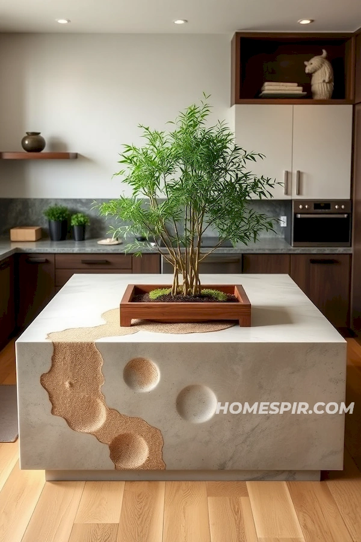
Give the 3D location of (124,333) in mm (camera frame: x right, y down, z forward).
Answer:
(-250, 279, 2951)

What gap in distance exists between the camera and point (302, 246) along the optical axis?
220 inches

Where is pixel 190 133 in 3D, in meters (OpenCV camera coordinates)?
(0.04, -0.62, 2.98)

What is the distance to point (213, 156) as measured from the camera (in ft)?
9.74

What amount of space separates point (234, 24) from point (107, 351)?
3.48m

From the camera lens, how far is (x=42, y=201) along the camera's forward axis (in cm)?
607

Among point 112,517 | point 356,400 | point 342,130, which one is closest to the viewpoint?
point 112,517

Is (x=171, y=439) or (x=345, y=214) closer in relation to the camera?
(x=171, y=439)

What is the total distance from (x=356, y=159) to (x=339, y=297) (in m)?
1.17

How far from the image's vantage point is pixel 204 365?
285 centimetres

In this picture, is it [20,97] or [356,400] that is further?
[20,97]

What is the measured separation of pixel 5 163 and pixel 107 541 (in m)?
4.19

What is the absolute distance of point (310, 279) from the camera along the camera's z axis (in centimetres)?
555

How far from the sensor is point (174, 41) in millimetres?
5785

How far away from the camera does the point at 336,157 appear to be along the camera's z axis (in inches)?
219

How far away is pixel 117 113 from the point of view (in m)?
5.88

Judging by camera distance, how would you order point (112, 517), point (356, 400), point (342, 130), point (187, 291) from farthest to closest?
point (342, 130) → point (356, 400) → point (187, 291) → point (112, 517)

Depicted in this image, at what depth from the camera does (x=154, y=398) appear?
9.45ft

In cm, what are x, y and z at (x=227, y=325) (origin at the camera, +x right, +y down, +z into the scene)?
(22, 26, 308)

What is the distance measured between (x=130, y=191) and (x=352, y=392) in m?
2.82

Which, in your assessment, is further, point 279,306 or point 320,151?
point 320,151

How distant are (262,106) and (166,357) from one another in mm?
3258

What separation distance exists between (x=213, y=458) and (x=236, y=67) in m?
3.62
